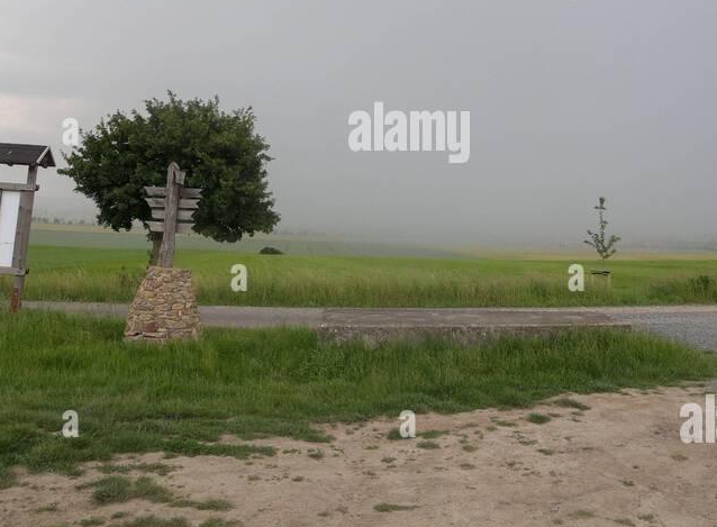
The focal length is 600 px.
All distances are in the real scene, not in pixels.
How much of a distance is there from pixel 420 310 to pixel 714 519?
836cm

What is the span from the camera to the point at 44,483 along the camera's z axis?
5.46 meters

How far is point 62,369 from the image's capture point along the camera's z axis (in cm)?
943

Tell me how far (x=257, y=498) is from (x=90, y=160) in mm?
24729

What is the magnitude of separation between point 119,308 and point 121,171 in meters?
11.5

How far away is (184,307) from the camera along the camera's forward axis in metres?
10.8

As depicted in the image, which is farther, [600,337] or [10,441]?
[600,337]

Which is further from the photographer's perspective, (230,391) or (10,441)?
(230,391)

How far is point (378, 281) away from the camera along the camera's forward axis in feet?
68.2

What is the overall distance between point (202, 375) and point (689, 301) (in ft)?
59.6

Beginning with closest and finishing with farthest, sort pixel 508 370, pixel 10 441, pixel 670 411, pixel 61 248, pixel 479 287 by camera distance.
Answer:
pixel 10 441, pixel 670 411, pixel 508 370, pixel 479 287, pixel 61 248

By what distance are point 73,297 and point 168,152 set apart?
30.3 feet

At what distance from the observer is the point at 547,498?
507 cm

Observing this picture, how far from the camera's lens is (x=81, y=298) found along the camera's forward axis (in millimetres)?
19009

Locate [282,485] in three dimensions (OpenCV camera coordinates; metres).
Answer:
(-0.60, 1.82, 5.41)

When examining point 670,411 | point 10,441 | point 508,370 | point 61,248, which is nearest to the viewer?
point 10,441

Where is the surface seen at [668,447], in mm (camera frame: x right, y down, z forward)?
(3222, 1877, 6258)

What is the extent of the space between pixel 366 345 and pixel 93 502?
5587 mm

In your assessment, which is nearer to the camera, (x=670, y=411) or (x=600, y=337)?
(x=670, y=411)

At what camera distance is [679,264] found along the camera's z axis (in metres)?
46.5

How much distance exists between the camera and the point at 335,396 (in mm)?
8221

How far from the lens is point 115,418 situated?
7.24 metres

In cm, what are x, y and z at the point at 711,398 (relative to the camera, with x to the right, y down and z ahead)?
(474, 178, 795)
